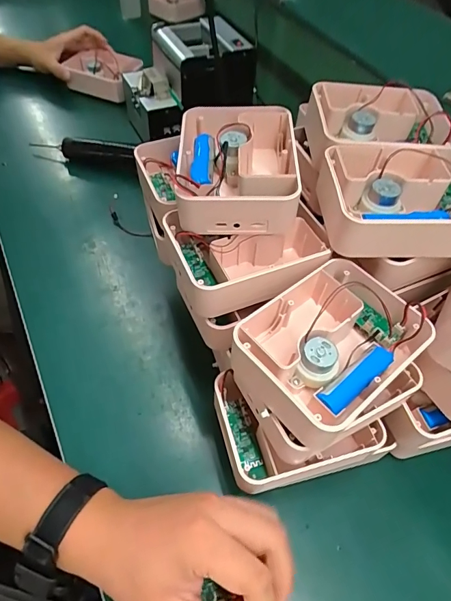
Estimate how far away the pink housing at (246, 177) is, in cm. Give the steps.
Edges: (238, 106), (238, 234)
Actual size ~ 11.2 cm
Size in the image = 234 - 106 = 128 px
Focal length ~ 410 px
Depth = focal length * actual size / size in the image = 410 * 11.2 / 128 = 35.9 cm
